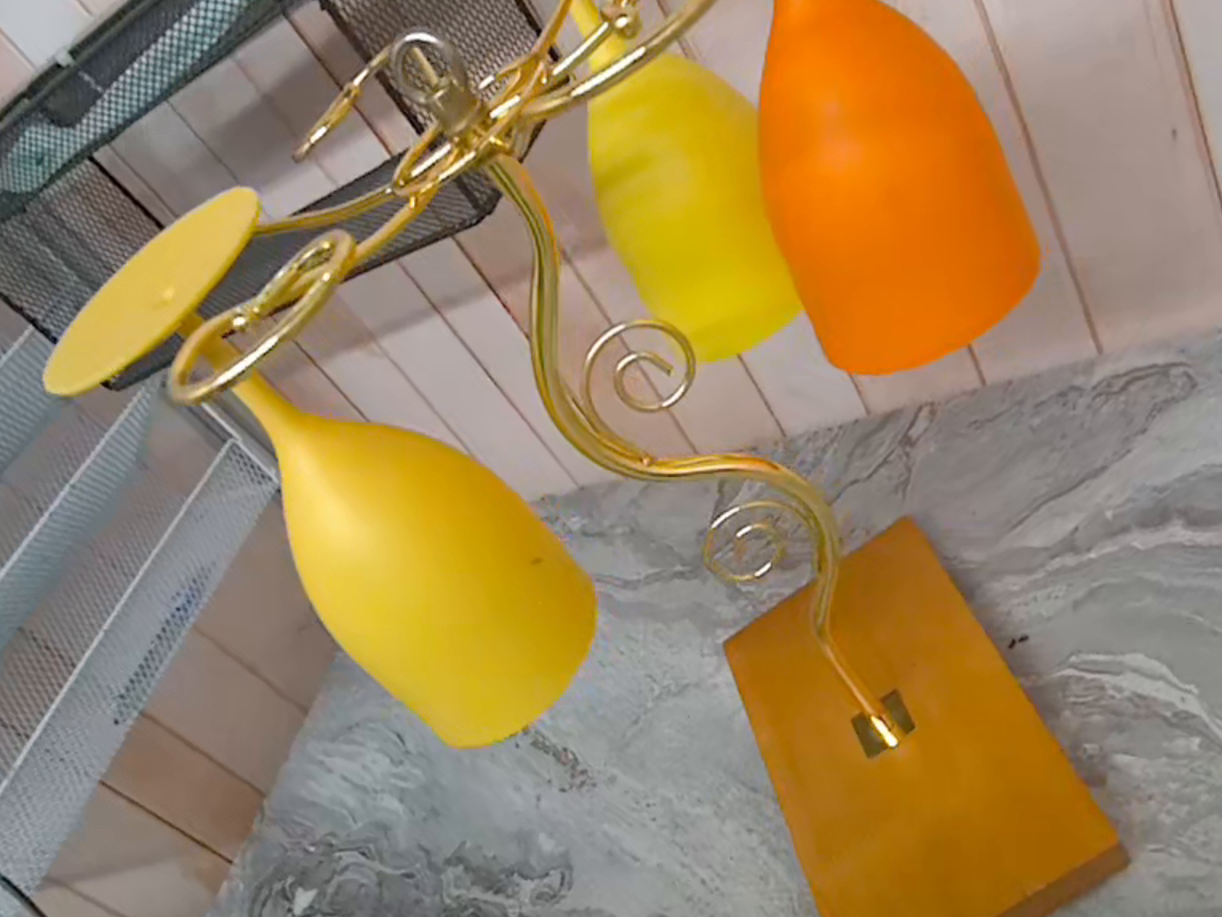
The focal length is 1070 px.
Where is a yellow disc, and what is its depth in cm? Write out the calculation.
Location: (144, 301)
Edge pixels: (56, 392), (254, 194)
Size in pixels = sqrt((254 - 56)^2 + (392 - 194)^2) = 280 px
Real size ≈ 8.2 cm
Depth = focal length * real size / size in pixels = 1070 * 8.2 / 280 = 31.3 cm
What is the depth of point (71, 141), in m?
0.532
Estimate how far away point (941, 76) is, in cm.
33.0
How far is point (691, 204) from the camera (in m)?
0.400
